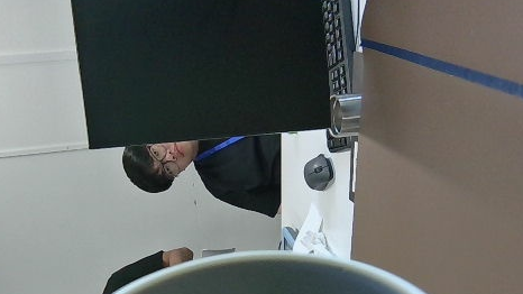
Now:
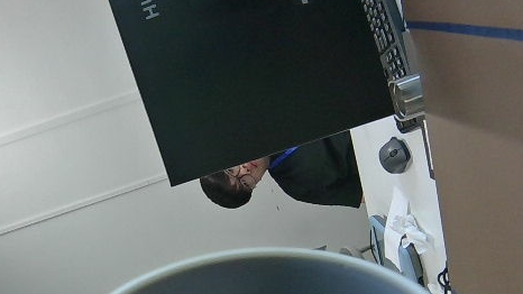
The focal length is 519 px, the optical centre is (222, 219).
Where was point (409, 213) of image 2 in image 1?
[320, 231]
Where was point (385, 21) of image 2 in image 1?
[338, 38]
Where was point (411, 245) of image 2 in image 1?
hidden
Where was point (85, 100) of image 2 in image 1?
[18, 46]
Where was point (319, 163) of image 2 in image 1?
[245, 165]
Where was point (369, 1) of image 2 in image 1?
[328, 15]
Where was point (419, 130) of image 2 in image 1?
[348, 152]
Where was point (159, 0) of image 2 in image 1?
out of view
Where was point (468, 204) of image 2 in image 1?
[381, 231]
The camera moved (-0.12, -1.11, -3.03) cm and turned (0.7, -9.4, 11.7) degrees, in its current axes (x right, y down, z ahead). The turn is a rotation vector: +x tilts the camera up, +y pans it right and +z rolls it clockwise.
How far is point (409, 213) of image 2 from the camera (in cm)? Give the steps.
Same point in image 1: (320, 231)
Lens distortion: small
Without the rotation = (320, 231) rotated by (-0.7, 9.4, -11.7) degrees = (412, 208)
Shift in y = 208 - 213 = -5 px, too small to triangulate
Depth ≈ 115.7 cm
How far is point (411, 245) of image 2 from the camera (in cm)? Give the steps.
Same point in image 1: hidden, so can't triangulate
Depth ≈ 117.9 cm
